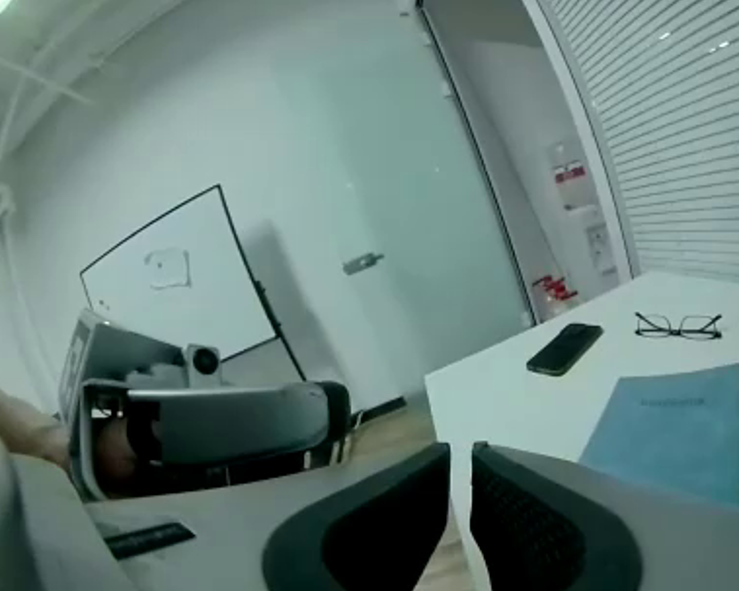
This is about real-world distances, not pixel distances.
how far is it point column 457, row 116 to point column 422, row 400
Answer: ~163.8 cm
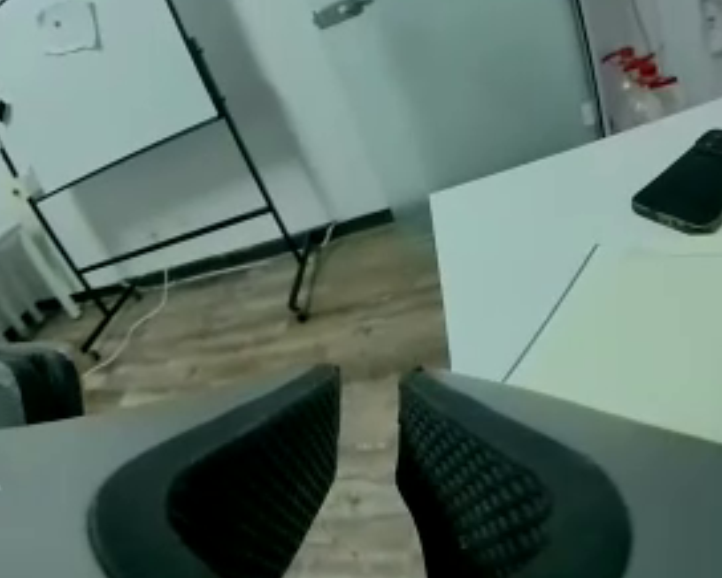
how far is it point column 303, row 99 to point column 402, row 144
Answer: ~51.8 cm
